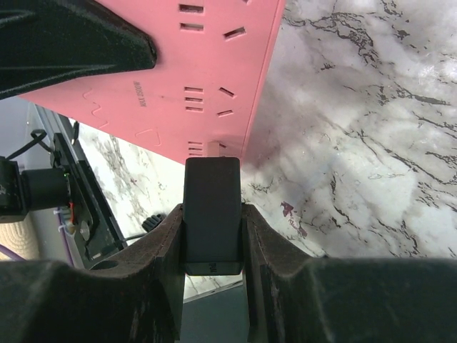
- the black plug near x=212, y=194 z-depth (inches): 4.9
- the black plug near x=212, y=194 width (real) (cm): 2.5
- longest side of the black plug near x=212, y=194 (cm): 5.2
